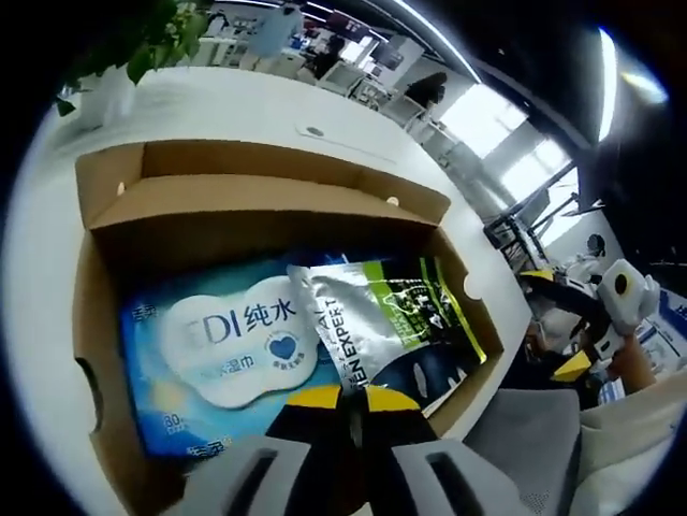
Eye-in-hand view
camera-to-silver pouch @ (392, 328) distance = 153 millimeters
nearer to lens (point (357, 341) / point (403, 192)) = point (357, 341)
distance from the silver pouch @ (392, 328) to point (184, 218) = 145 millimeters
